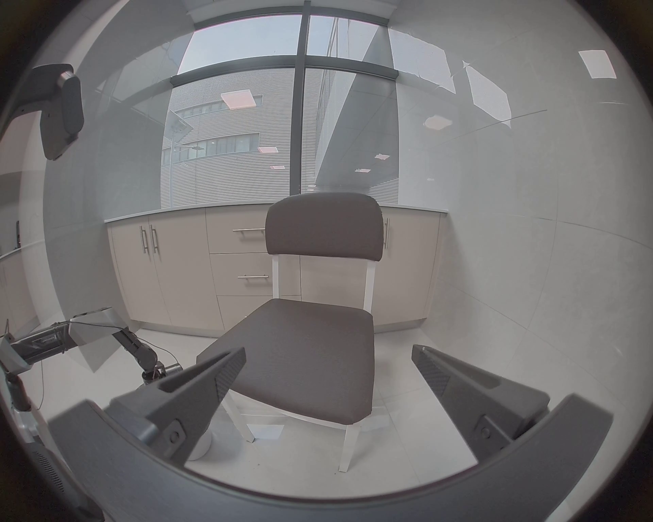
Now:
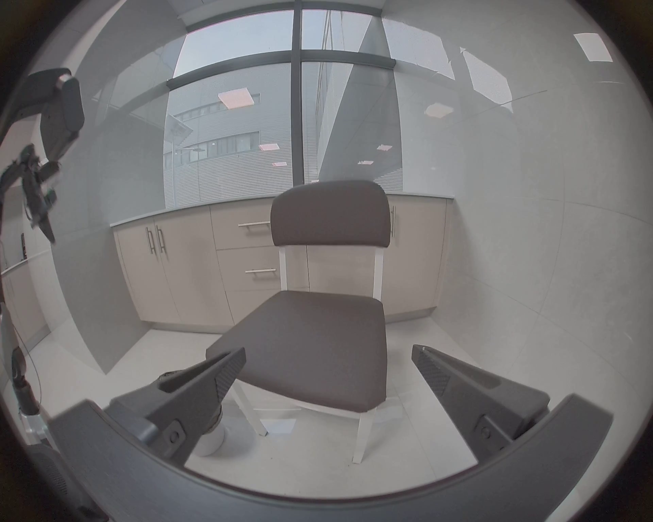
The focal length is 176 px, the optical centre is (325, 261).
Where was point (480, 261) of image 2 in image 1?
[471, 276]
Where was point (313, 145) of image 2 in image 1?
[312, 152]
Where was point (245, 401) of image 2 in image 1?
[232, 406]
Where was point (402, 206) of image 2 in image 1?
[396, 218]
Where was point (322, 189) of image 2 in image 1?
[318, 200]
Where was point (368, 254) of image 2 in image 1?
[360, 266]
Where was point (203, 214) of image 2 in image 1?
[198, 217]
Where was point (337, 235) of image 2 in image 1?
[330, 246]
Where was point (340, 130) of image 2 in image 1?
[339, 139]
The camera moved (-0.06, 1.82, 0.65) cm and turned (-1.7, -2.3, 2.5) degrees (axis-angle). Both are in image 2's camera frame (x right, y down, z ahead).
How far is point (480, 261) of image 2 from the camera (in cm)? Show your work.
Same point in image 1: (471, 276)
Lens distortion: too large to triangulate
Depth by eye ~ 65.7 cm
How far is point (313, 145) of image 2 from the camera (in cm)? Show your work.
Same point in image 1: (312, 152)
Lens distortion: too large to triangulate
Depth by eye ~ 110.5 cm
